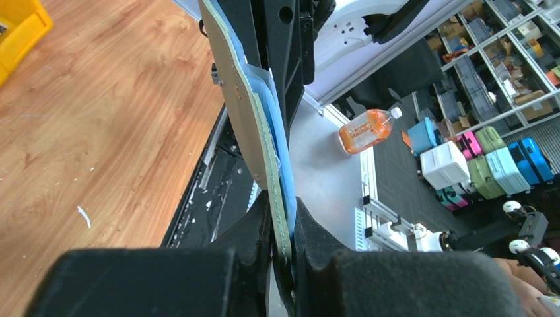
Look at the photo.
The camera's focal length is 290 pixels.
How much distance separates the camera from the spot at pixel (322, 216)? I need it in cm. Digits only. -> 72.7
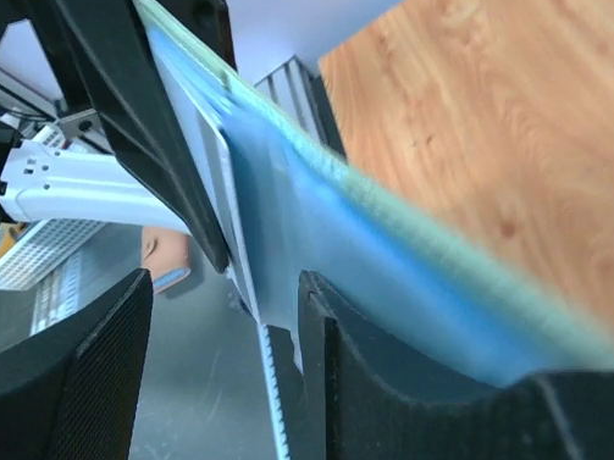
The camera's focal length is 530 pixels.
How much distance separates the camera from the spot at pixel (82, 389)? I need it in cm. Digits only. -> 8.3
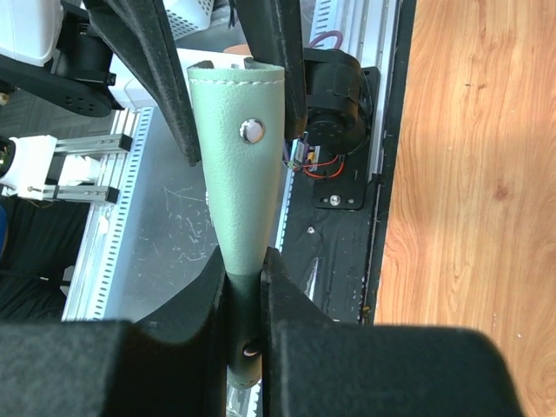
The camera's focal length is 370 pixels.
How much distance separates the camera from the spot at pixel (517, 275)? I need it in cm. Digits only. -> 37.6
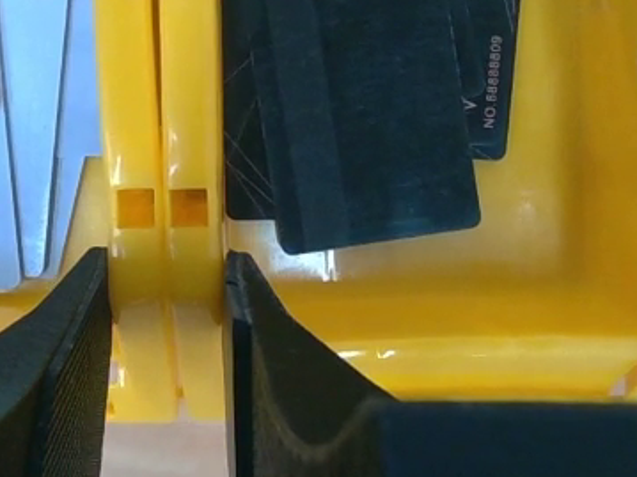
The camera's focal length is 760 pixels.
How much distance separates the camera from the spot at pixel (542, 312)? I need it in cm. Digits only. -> 19.5
